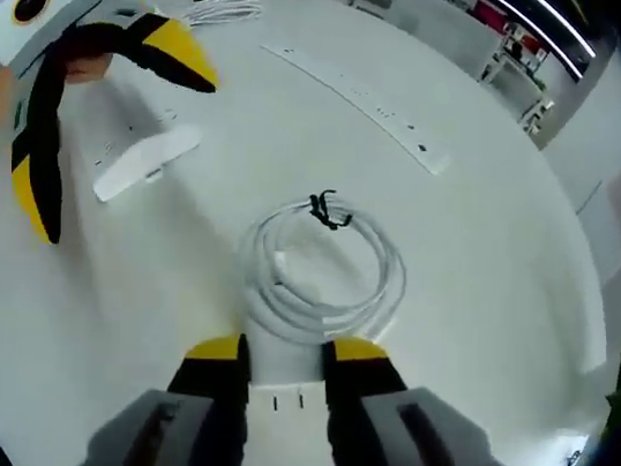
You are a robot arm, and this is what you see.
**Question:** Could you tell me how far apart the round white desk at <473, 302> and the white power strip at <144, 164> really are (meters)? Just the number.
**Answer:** 0.297

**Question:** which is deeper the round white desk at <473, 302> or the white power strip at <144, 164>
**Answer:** round white desk

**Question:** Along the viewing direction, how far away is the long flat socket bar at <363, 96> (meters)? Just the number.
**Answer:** 0.264

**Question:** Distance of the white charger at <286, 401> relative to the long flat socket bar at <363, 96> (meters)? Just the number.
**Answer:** 0.316

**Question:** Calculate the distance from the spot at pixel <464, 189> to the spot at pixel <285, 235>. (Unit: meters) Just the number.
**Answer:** 0.214

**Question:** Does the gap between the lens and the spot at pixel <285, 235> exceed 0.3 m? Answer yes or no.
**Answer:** no

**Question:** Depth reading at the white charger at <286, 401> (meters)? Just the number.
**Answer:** 0.117

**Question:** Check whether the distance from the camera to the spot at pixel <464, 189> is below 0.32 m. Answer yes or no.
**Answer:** yes

